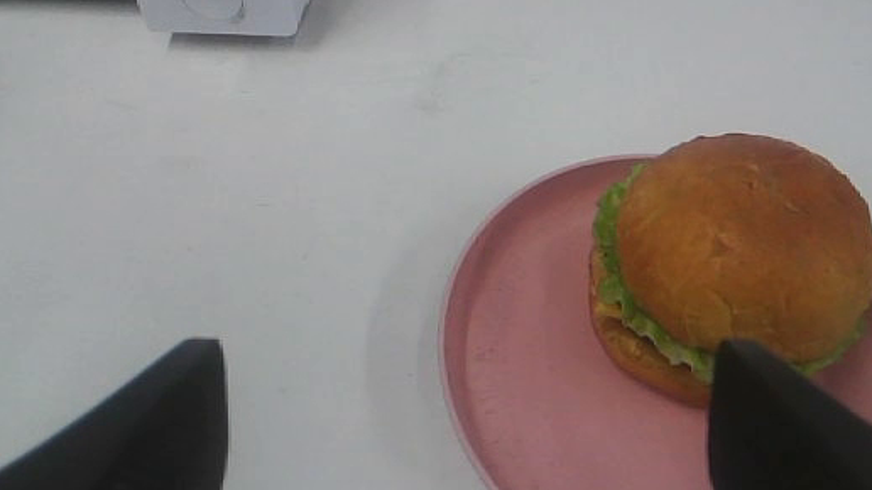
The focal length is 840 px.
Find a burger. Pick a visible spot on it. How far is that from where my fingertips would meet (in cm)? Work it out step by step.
Where the fingertips would meet: pixel (472, 396), depth ≈ 12.0 cm
Burger: pixel (735, 261), depth ≈ 32.0 cm
Forward = object depth − fingertip depth = 32.0 − 12.0 = 20.0 cm
Right of the fingertips ≈ 10.0 cm
Down from the fingertips ≈ 0.0 cm
Distance = √(forward² + right² + down²) = √(20.0² + 10.0² + 0.0²) = 22.4 cm
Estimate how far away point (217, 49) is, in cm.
53.7
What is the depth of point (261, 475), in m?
0.361
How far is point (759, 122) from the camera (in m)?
0.495
